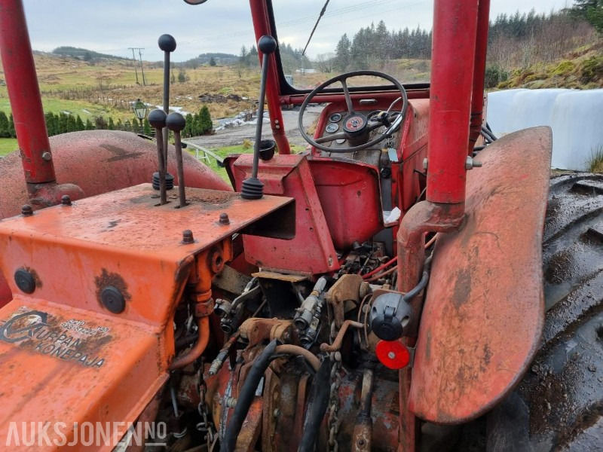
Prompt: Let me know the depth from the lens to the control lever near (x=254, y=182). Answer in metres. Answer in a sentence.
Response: In this image, the depth of the control lever near (x=254, y=182) is roughly 1.65m.

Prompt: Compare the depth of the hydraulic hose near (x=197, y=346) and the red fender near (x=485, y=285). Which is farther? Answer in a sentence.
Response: Given the hydraulic hose near (x=197, y=346) and the red fender near (x=485, y=285), the farther one from the lens is the hydraulic hose.

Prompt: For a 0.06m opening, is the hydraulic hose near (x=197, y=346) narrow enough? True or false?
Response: true

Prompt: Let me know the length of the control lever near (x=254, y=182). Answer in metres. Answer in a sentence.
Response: End to end, the control lever near (x=254, y=182) spans about 0.45m.

